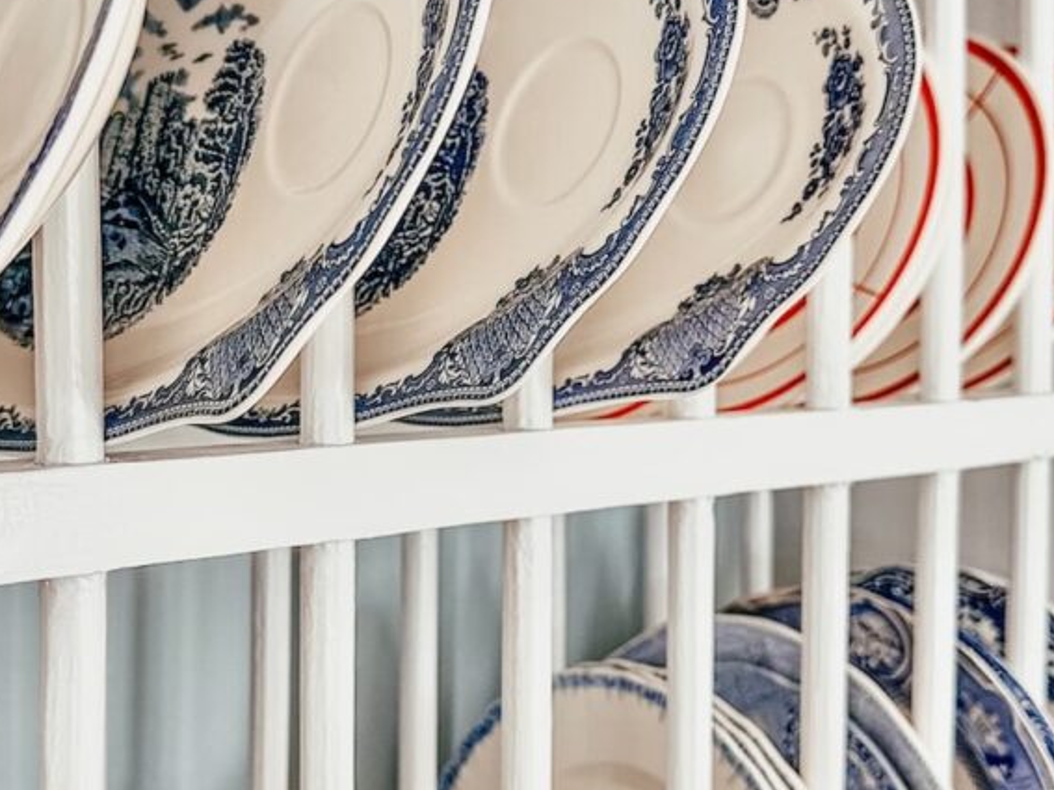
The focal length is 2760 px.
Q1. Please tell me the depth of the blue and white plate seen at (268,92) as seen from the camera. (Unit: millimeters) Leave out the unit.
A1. 825

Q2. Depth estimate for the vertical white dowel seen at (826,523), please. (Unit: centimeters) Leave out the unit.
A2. 103.0

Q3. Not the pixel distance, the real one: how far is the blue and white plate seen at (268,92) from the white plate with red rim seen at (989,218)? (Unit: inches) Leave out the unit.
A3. 17.9

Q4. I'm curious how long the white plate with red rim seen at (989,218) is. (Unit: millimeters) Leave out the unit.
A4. 146

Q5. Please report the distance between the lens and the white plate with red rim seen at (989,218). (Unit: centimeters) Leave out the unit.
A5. 118.1

